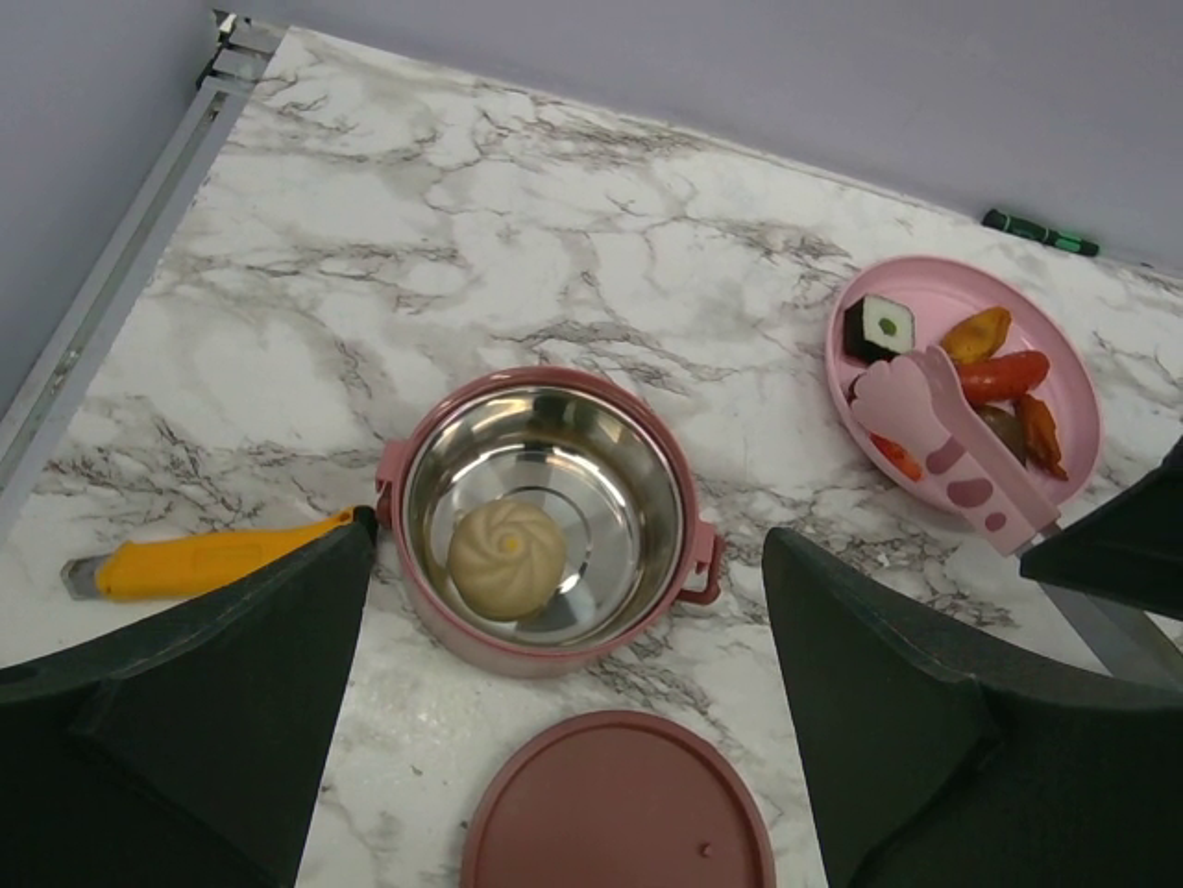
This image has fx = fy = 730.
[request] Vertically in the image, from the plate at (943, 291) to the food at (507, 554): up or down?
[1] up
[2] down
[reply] 2
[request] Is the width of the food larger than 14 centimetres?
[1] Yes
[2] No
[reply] 2
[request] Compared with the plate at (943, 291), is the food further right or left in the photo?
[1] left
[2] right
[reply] 1
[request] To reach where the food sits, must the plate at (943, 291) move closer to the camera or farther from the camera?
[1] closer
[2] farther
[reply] 1
